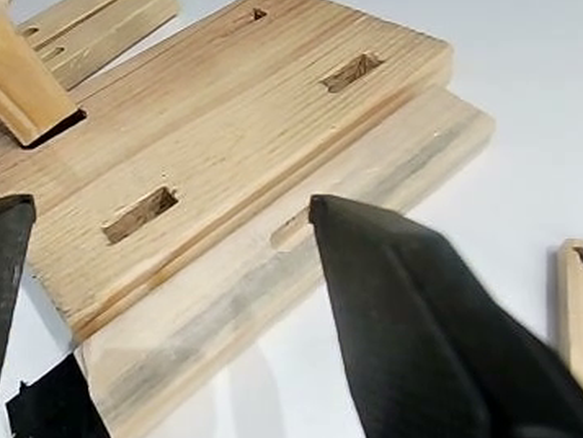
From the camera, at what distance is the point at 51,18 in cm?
32.6

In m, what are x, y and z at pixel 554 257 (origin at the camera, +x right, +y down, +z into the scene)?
(0.093, 0.013, 0.206)

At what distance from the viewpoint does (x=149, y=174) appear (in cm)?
20.3

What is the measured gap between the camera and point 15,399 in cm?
16.3

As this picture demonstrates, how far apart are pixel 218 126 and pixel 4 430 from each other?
0.146 metres

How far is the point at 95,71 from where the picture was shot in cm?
30.8

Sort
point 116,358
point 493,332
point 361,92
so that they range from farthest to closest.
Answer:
point 361,92
point 116,358
point 493,332

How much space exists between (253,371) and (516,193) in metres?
0.130

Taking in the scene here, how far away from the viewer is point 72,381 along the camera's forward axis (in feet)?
0.536

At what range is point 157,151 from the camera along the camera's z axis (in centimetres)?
21.1

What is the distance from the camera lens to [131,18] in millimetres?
318

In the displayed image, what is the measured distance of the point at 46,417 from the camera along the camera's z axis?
0.519 ft

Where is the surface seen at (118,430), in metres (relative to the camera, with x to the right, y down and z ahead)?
(-0.053, 0.066, 0.152)

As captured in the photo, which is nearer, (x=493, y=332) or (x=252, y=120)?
(x=493, y=332)

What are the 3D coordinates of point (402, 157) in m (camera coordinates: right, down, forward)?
(0.045, -0.026, 0.216)

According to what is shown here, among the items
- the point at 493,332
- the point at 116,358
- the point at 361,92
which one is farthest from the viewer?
the point at 361,92

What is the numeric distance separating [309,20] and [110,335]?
193 millimetres

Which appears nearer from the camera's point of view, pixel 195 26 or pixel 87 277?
pixel 87 277

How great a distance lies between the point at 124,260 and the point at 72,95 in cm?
11.6

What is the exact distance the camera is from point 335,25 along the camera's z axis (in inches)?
10.27

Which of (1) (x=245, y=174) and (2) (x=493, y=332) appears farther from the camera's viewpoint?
(1) (x=245, y=174)

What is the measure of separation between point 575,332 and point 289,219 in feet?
0.311

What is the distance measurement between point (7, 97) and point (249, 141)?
11.6 cm
